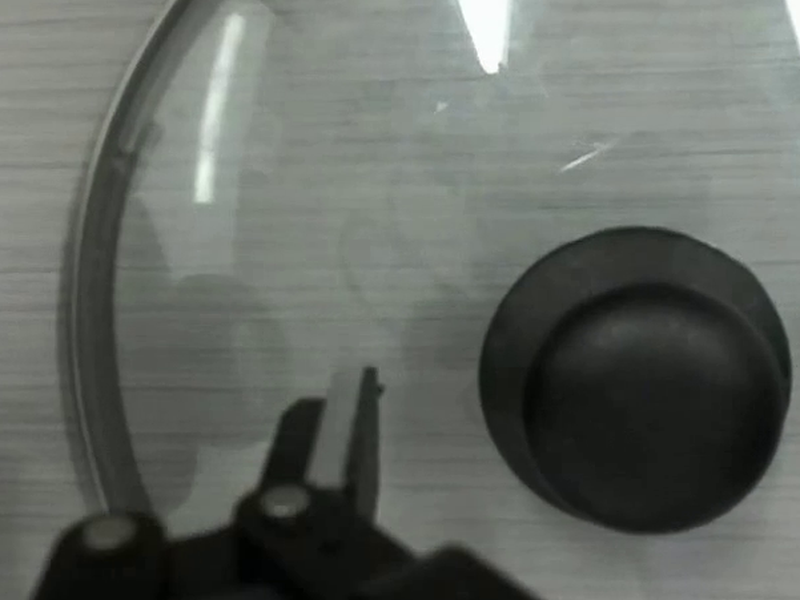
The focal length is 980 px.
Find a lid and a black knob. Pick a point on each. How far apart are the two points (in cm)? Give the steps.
Lid: at (671, 108), depth ≈ 21.7 cm
Black knob: at (635, 361), depth ≈ 17.1 cm
Offset in the image plane ≈ 5.6 cm
Depth offset = 21.7 - 17.1 = 4.6 cm
Total distance = sqrt(offset in the image plane^2 + depth offset^2) = sqrt(5.6^2 + 4.6^2) = 7.2 cm
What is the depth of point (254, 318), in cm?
23.2
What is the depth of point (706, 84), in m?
0.215
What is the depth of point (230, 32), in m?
0.221
